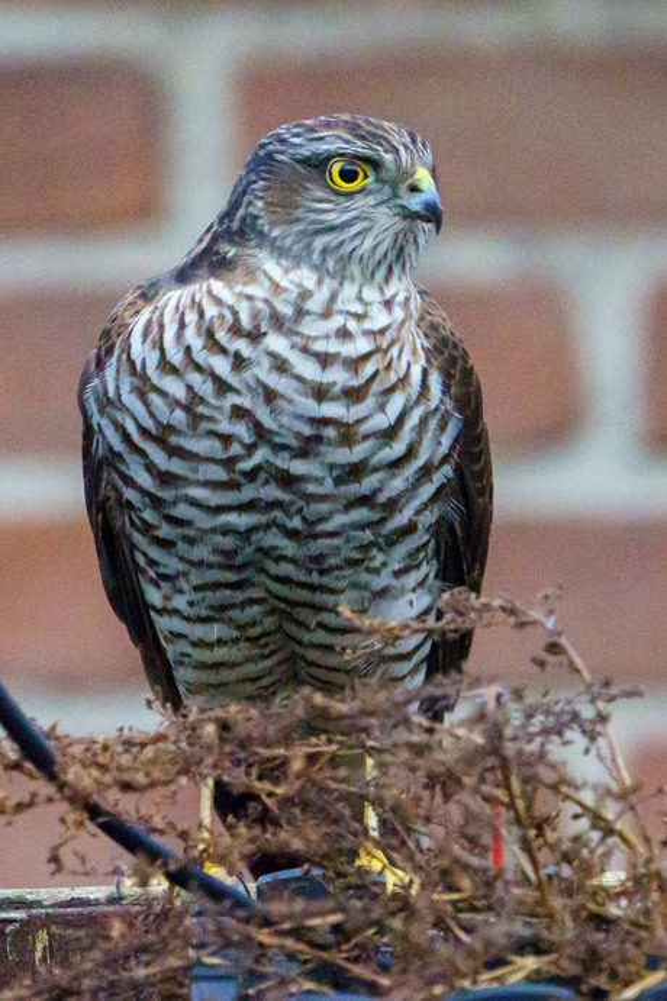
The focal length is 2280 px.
<question>Does the sparrowhawk @ (289, 433) fit in 20 centimeters of space side to side? Return a boolean.</question>
<answer>True</answer>
<question>Camera-to-sparrowhawk @ (289, 433) range? In centimeters, please.</question>
<answer>78.1 centimeters.</answer>
